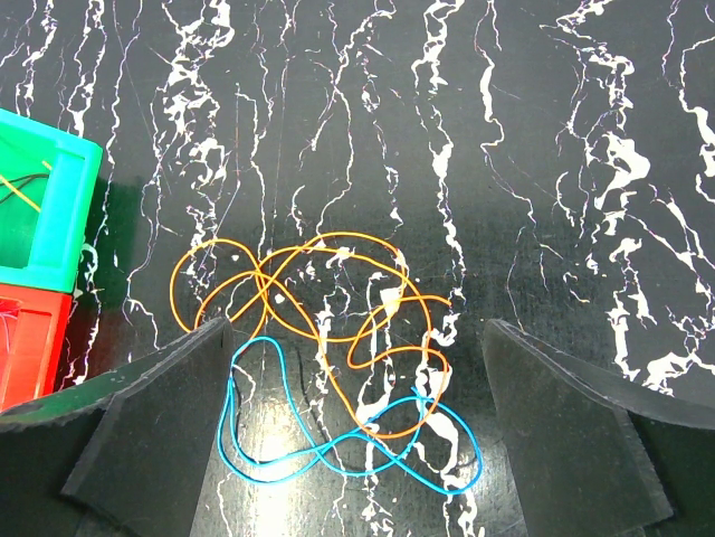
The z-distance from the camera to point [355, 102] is 34.6 cm.
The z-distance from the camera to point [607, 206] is 29.3 cm.
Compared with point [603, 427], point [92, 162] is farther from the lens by 26.2 cm.
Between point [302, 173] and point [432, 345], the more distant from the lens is point [302, 173].
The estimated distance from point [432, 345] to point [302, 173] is 16.2 cm.
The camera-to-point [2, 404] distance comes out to 28.0 cm.
